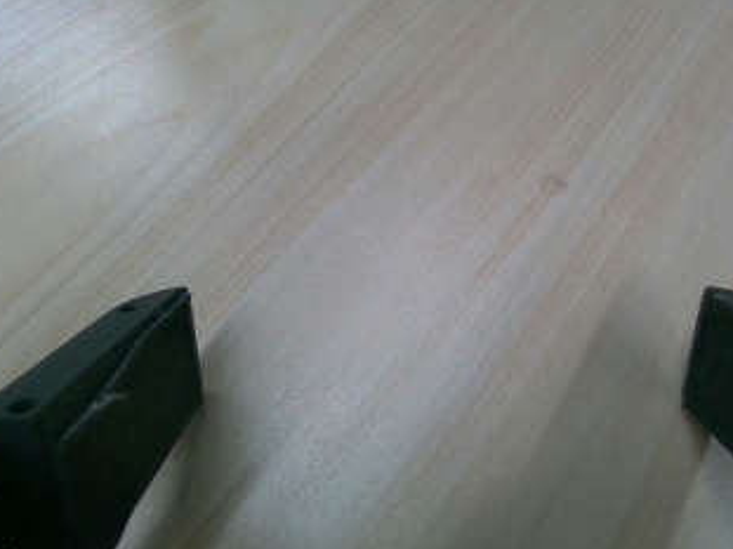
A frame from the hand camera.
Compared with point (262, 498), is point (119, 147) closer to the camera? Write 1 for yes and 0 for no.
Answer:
0
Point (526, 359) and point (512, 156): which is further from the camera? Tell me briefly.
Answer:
It's point (512, 156).
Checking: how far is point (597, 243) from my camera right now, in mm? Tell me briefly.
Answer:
It's about 114 millimetres away.
